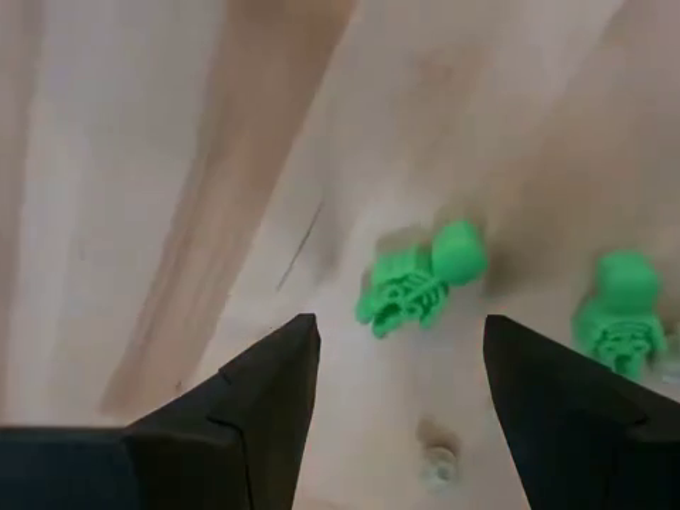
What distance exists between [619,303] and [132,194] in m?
0.12

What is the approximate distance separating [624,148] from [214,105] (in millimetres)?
87

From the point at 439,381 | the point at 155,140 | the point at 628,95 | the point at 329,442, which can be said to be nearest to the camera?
the point at 628,95

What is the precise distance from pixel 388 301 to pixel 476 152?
0.04m

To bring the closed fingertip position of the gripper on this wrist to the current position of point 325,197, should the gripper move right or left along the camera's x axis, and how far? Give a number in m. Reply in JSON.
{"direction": "left", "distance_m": 0.020}

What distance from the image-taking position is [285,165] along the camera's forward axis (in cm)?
10.5

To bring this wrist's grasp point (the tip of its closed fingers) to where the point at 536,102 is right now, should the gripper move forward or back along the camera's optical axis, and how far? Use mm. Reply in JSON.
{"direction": "back", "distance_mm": 19}

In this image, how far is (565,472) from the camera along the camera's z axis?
7.0 cm

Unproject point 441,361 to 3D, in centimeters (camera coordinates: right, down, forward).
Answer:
(2.8, 3.0, 12.7)

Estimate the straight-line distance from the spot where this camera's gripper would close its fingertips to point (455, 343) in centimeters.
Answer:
2.1

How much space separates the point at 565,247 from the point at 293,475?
3.03 inches

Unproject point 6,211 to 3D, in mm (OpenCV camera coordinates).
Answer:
(-87, -11, 124)

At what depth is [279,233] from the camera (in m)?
0.12

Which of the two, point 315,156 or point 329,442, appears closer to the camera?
point 315,156

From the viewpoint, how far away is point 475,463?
14.6 cm

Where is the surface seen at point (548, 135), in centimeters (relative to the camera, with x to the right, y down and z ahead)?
(4.3, -2.5, 9.3)

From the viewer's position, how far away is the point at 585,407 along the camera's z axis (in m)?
0.06

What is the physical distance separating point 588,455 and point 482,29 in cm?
7.6

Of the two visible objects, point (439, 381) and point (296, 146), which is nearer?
point (296, 146)

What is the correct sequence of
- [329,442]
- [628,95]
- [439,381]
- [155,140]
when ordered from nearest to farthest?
[628,95]
[155,140]
[439,381]
[329,442]

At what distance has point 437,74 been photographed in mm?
91

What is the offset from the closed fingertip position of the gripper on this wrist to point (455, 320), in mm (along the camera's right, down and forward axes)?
(14, -3, 11)

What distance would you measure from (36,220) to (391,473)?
0.13 metres

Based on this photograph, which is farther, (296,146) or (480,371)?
(480,371)

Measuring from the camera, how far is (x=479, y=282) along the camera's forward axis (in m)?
0.11

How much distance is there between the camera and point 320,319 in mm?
126

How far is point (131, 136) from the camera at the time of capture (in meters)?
0.11
